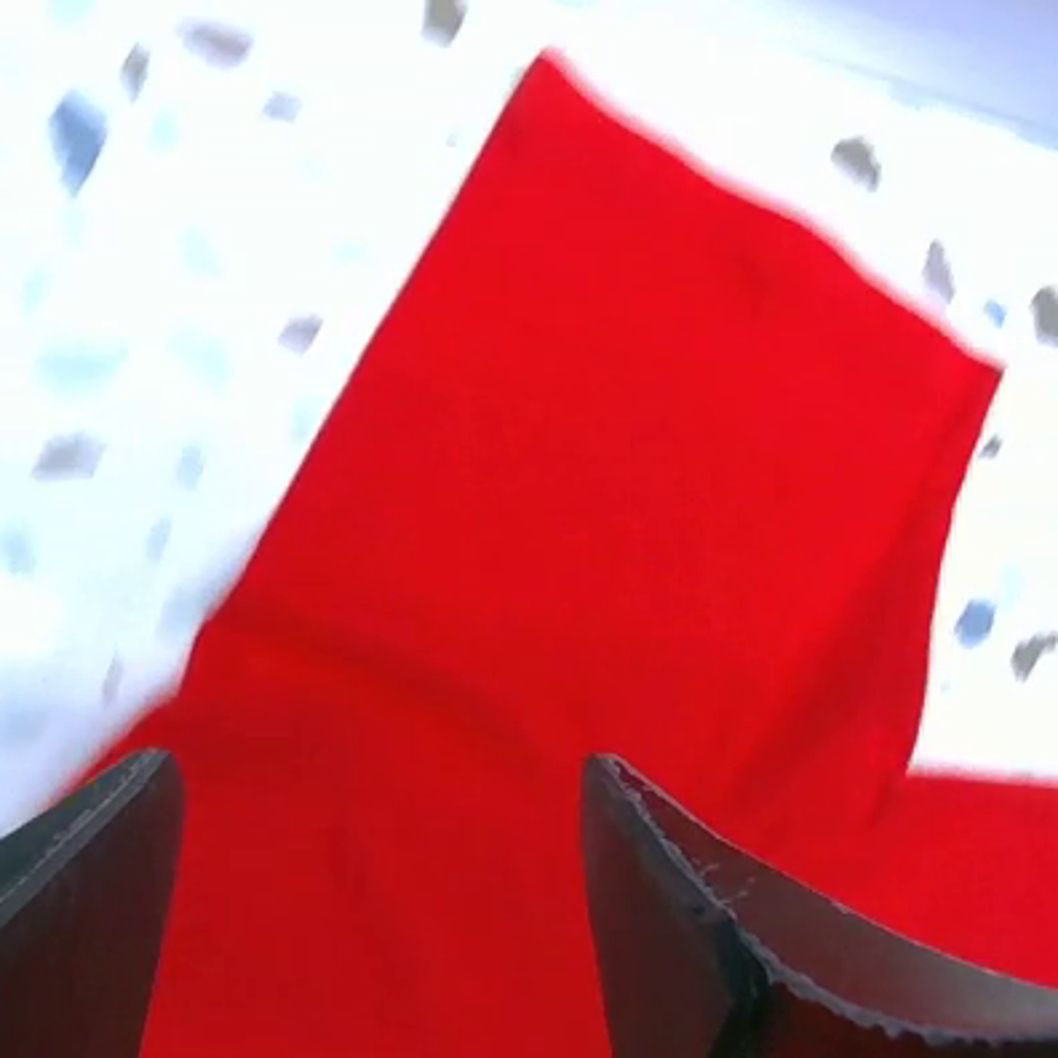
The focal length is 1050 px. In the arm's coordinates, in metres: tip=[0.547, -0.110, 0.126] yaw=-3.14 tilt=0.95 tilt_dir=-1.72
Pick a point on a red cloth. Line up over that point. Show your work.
Red cloth: at (621, 498)
Going straight down, the gripper lands at: (300, 742)
Offset right in the picture ≈ 0.083 m
Offset up in the picture ≈ 0.064 m
Picture right, in the arm's axes = (cos(yaw), sin(yaw)) = (cos(-3.14), sin(-3.14)) = (-1.000, -0.002)
Picture up, in the arm's axes = (-sin(yaw), cos(yaw)) = (0.002, -1.000)
Move = offset right * picture right + offset up * picture up = 0.083 * (-1.000, -0.002) + 0.064 * (0.002, -1.000) = (-0.083, -0.064) m
Target = tip + move = (0.547, -0.110) + (-0.083, -0.064) = (0.464, -0.174) m
Distance to move = sqrt((-0.083)^2 + (-0.064)^2) = 0.105 m
Lined up before the move (within 0.02 m)? 0.105 >= 0.02, so no
